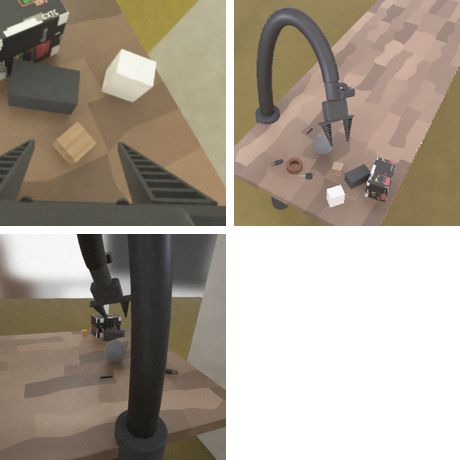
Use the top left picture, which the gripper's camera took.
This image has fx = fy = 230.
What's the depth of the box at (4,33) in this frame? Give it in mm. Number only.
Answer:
202
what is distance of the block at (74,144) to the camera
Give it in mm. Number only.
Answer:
241
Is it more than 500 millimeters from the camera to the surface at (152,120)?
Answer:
no
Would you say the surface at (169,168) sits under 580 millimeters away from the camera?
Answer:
yes
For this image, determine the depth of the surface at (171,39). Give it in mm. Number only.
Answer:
759
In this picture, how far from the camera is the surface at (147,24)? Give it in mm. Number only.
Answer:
1257
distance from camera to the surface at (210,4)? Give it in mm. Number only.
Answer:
622
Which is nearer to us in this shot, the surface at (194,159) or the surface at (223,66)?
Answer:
surface at (194,159)
